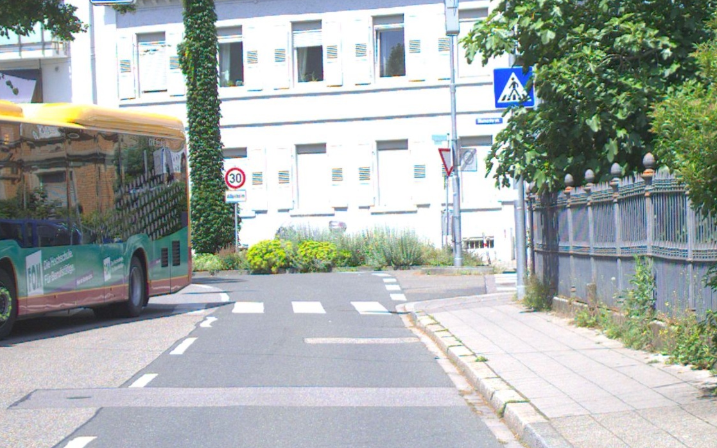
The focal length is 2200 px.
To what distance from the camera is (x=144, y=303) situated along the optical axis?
108 ft

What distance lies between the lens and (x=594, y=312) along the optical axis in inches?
1036

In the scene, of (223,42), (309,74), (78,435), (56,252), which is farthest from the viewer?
(309,74)

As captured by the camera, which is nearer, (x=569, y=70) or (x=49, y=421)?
(x=49, y=421)

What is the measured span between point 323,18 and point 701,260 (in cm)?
4654

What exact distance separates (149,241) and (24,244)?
5.38 metres

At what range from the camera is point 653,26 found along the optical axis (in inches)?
1040

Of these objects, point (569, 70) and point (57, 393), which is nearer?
point (57, 393)

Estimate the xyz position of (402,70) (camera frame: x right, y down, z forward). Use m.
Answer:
(1.29, -4.45, 64.18)

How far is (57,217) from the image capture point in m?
29.9

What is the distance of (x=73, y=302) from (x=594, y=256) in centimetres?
729

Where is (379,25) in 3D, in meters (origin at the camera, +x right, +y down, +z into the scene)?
(0.61, -5.70, 63.87)

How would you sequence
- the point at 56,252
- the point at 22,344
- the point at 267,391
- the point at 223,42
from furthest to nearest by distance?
the point at 223,42 > the point at 56,252 > the point at 22,344 > the point at 267,391

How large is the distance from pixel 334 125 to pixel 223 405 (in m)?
47.1

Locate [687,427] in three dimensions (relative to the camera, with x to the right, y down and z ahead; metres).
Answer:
(2.08, 1.28, 13.94)

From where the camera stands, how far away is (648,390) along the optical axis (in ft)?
54.6

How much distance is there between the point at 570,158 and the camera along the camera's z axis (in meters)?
28.3

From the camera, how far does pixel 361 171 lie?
64141 mm

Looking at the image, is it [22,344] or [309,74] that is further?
[309,74]

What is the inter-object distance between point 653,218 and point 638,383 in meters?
4.53

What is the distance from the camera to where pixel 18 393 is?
19.0 meters

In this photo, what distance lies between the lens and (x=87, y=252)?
98.3 feet

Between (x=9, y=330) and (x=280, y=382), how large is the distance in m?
8.46
